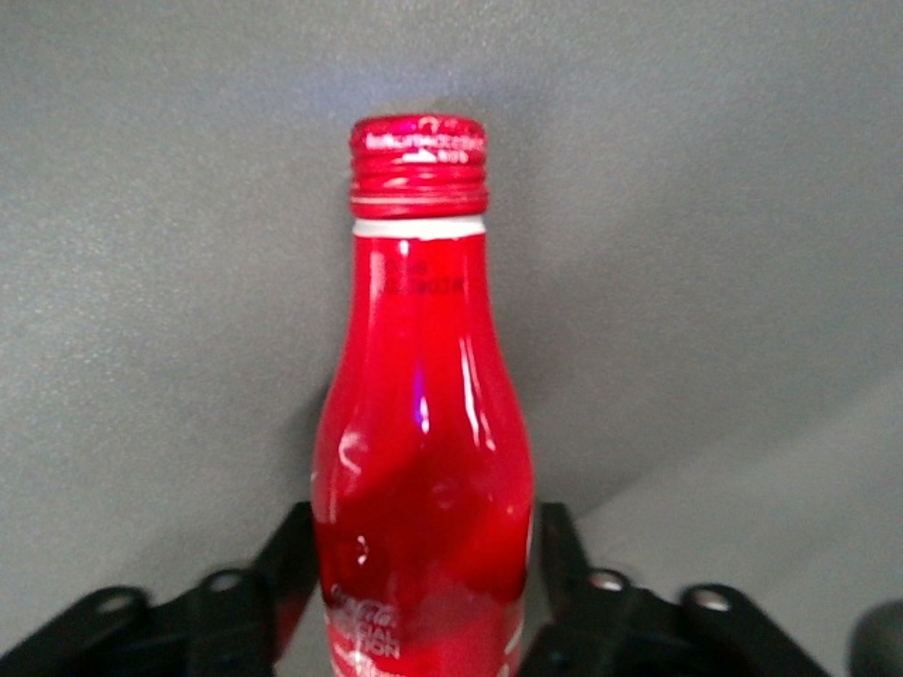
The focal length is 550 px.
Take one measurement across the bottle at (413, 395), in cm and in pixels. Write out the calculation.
Physical size ≈ 4.1 cm
Endpoints: (328, 395), (515, 395)
Size in the image = 515 - 328 = 187 px
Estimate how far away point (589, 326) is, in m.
0.150
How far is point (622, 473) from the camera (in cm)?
16.4
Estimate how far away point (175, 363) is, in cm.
13.8
